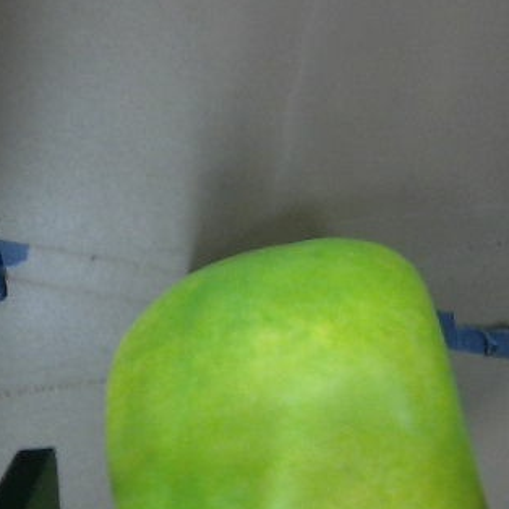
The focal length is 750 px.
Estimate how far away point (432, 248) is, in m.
0.19
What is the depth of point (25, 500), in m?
0.12
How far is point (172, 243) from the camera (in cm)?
19.0
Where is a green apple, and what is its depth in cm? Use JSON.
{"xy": [286, 425], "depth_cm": 13.2}
